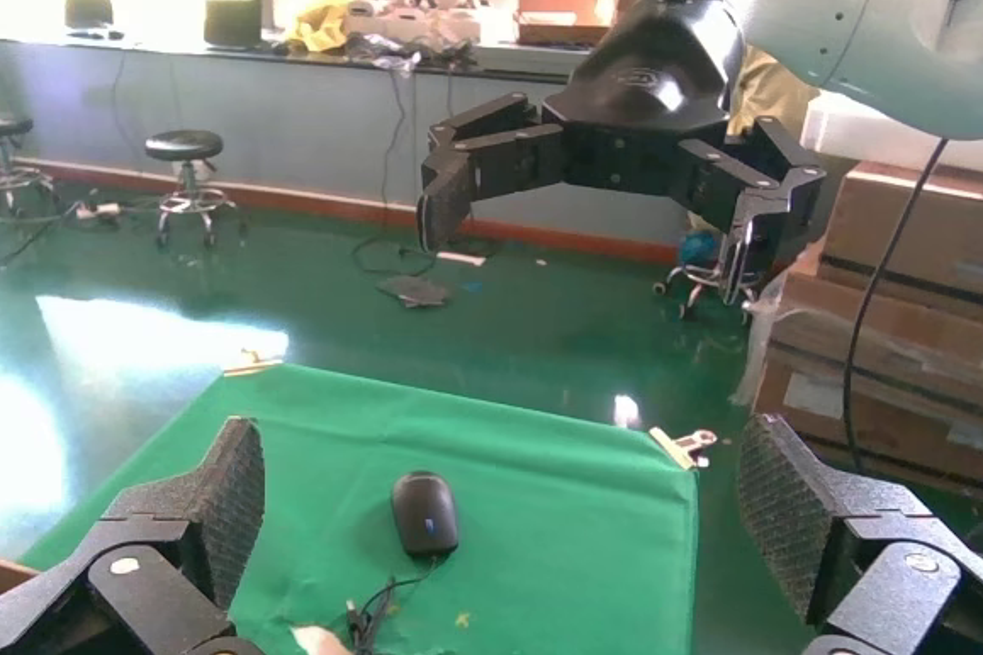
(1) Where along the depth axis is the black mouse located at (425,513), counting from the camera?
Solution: 711mm
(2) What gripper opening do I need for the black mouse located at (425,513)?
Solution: 62mm
